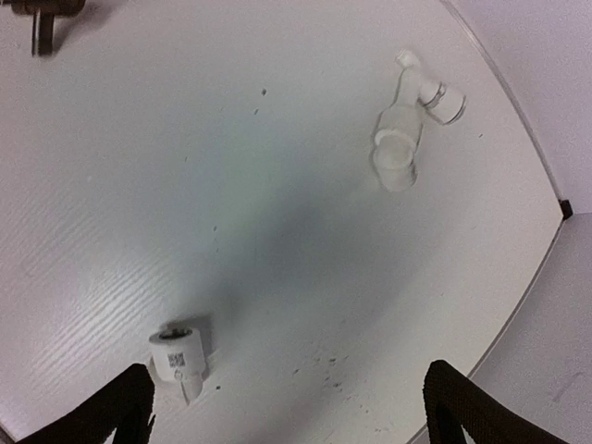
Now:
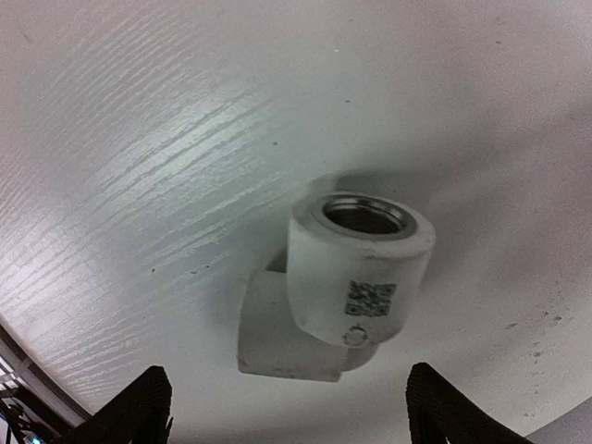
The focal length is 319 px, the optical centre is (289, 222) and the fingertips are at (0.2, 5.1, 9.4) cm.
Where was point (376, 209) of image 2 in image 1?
[179, 331]
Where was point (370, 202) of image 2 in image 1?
[177, 329]
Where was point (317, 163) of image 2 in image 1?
[155, 319]
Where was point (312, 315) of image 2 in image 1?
[163, 372]
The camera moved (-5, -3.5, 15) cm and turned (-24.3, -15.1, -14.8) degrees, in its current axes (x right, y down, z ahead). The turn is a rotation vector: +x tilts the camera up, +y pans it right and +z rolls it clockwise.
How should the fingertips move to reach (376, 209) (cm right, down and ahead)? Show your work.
Same point in image 1: (179, 331)
Lens distortion: too large to triangulate
Depth ≈ 8.9 cm
Right of the camera = (x − centre x) × depth / focal length = (376 − 289) × 8.9 / 319 = 2.4 cm
Down from the camera = (y − centre y) × depth / focal length = (209 − 222) × 8.9 / 319 = -0.4 cm
Offset = (right, down, depth) − fingertips = (2.4, -0.4, 8.9) − (0.2, 5.1, 9.4) = (2.2, -5.5, -0.5) cm
Is that point where the fingertips would close? no
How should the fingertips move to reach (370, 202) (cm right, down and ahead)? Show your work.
Same point in image 1: (177, 329)
Lens distortion: too large to triangulate
Depth ≈ 9.0 cm
Right of the camera = (x − centre x) × depth / focal length = (370 − 289) × 9.0 / 319 = 2.3 cm
Down from the camera = (y − centre y) × depth / focal length = (202 − 222) × 9.0 / 319 = -0.6 cm
Offset = (right, down, depth) − fingertips = (2.3, -0.6, 9.0) − (0.2, 5.1, 9.4) = (2.1, -5.7, -0.4) cm
Is that point where the fingertips would close? no
